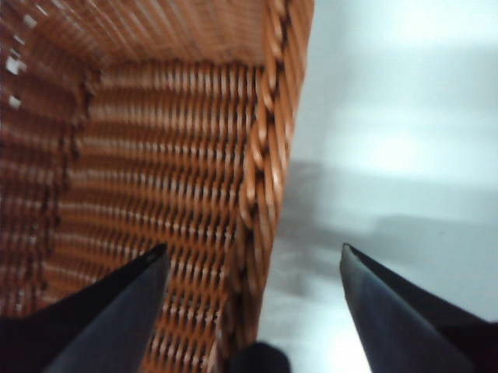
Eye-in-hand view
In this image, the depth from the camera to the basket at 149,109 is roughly 20.7 cm.
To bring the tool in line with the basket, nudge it left.
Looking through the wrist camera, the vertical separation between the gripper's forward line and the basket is 4.0 cm up.
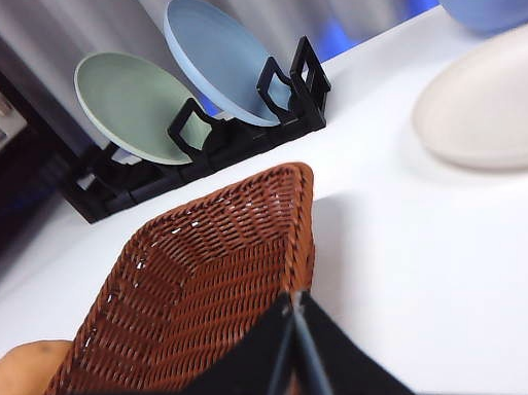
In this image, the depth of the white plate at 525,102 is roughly 40.2 cm.
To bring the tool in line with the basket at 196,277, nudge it left.
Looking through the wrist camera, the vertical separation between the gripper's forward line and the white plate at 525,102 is 1.7 cm up.
